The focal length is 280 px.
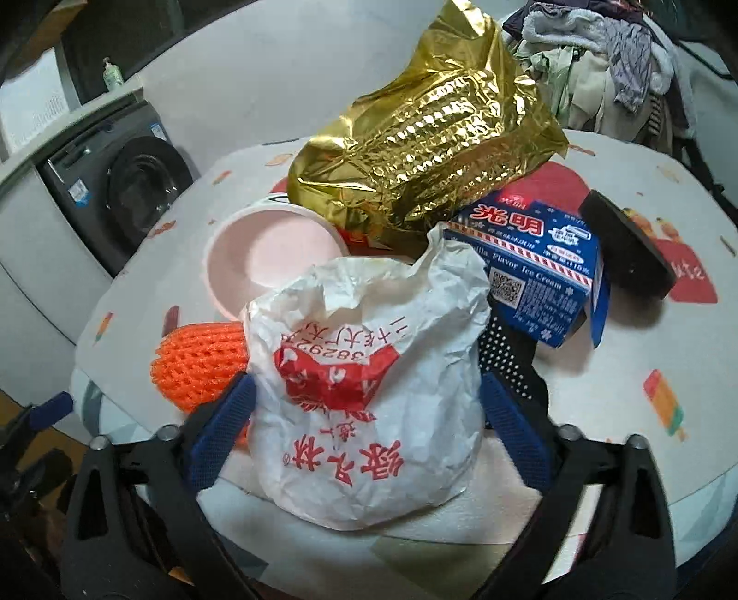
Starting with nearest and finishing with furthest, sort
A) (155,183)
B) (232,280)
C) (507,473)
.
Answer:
(507,473) → (232,280) → (155,183)

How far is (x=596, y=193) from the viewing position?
0.443 ft

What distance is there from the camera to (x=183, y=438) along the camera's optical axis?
0.198 feet

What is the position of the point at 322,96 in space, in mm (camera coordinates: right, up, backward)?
(-176, 756, -875)

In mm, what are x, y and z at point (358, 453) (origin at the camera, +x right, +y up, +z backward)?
(-3, -50, -80)

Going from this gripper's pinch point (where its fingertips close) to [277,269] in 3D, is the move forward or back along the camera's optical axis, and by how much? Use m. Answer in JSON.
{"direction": "forward", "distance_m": 0.027}

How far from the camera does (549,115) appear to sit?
9.7 centimetres

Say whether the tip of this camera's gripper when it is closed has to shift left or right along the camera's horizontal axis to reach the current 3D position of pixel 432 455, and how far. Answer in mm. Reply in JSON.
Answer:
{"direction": "right", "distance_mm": 19}

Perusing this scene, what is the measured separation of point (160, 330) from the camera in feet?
0.714

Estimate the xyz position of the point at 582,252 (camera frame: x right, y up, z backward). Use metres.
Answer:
(0.112, 0.023, -0.117)

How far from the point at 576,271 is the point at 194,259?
34.3cm

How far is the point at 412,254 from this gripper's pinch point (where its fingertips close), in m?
0.075

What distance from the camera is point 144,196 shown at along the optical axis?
0.836 m

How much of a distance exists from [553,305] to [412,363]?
0.269ft

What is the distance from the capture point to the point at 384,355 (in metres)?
0.080

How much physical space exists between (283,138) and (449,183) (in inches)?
43.80

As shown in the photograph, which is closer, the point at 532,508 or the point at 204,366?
the point at 532,508

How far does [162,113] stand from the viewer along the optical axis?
790 mm

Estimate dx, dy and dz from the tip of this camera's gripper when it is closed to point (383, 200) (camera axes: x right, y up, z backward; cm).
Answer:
(0.6, 8.3, -0.4)

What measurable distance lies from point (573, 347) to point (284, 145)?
537 mm

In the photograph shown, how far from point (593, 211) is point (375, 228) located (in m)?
0.142

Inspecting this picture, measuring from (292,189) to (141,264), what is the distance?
34.6 cm

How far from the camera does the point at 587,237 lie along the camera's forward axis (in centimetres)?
12.6

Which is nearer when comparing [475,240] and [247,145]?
[475,240]

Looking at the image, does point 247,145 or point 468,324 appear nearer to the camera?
point 468,324

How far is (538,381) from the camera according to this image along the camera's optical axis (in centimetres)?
10.7

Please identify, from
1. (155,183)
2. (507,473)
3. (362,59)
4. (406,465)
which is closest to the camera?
(406,465)
